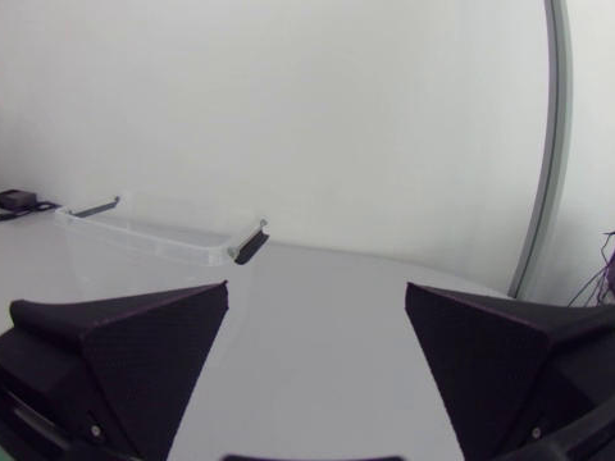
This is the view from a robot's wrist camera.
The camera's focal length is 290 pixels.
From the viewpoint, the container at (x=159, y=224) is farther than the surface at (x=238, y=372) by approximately 120 millimetres.
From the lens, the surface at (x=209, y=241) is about 447 millimetres away.
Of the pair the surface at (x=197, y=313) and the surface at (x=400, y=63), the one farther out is the surface at (x=400, y=63).
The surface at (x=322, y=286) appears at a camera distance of 596 millimetres.
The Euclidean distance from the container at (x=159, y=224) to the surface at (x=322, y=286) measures 340 millimetres.
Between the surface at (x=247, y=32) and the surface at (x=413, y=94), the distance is 474 millimetres.
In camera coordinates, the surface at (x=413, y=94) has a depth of 672 millimetres.
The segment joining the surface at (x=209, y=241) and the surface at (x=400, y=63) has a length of 638 millimetres.
